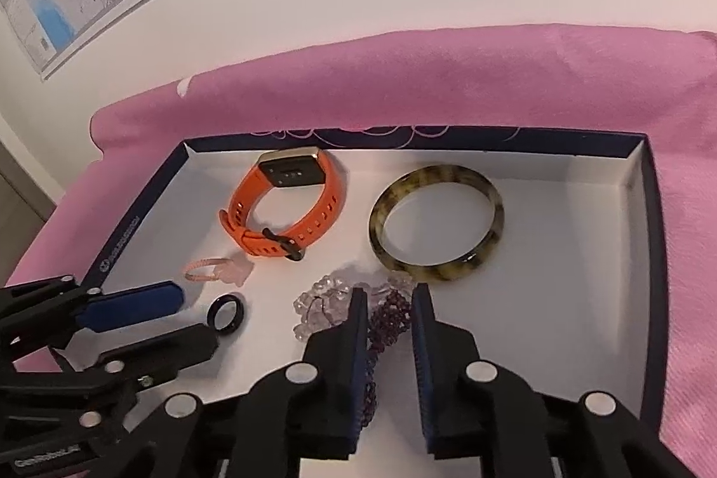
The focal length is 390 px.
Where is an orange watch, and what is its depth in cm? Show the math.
Location: (293, 167)
Opposite edges: (247, 253), (325, 152)
Size in the image = sqrt((325 - 247)^2 + (253 - 152)^2) = 128 px
Physical size: about 6.7 cm
Distance = focal length * physical size / size in the image = 390 * 6.7 / 128 = 20.4 cm
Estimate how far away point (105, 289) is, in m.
0.208
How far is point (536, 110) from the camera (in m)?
0.214
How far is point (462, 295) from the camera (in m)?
0.152
